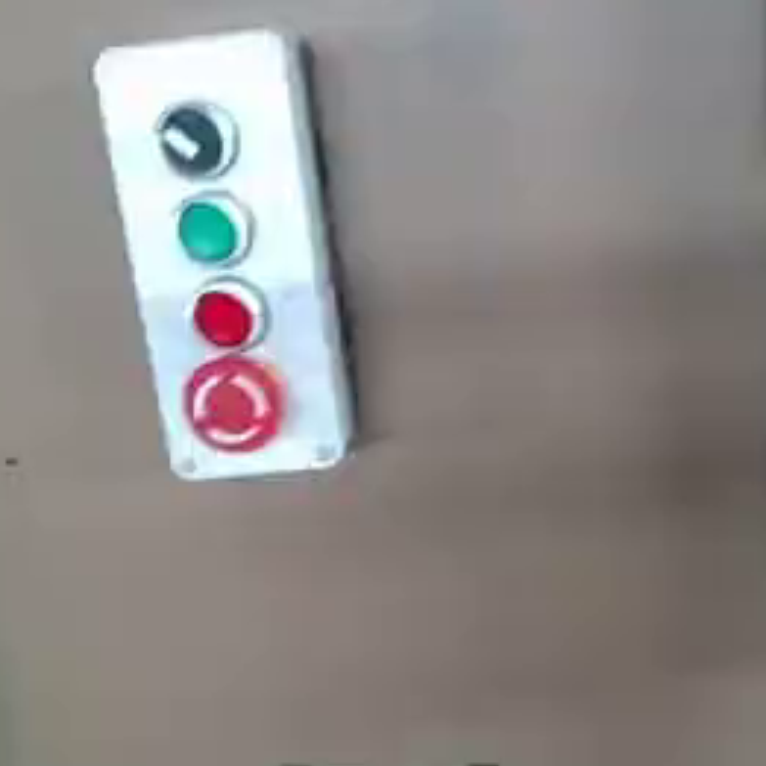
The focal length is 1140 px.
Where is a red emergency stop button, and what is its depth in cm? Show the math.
Pixel: (224, 406)
Endpoints: (183, 405), (286, 405)
Size in pixels = 286 - 183 = 103 px
True size: about 4.0 cm
Depth = focal length * true size / size in pixels = 1140 * 4.0 / 103 = 44.3 cm
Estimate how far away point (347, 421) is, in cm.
47.5
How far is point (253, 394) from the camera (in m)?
0.44
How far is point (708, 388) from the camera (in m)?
0.52
